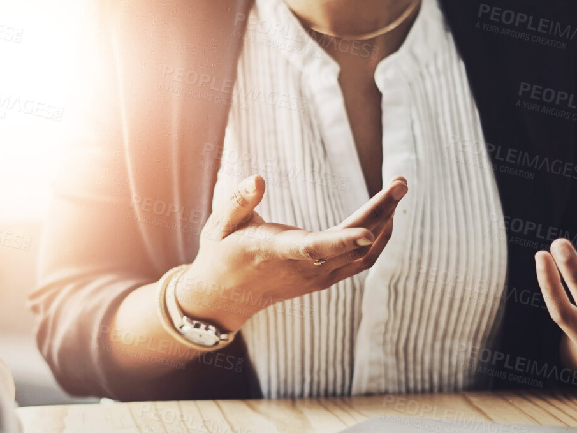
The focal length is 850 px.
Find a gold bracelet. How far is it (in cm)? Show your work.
Position in the image: (167, 312)
Opposite edges: (164, 273), (199, 351)
Size in pixels = √((199 − 164)² + (351 − 273)²) = 85 px
Actual size ≈ 6.4 cm
Depth = focal length × actual size / size in pixels = 850 × 6.4 / 85 = 64.0 cm
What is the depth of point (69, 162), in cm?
68.0
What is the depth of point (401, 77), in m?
0.712
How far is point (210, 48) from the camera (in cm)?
69.3
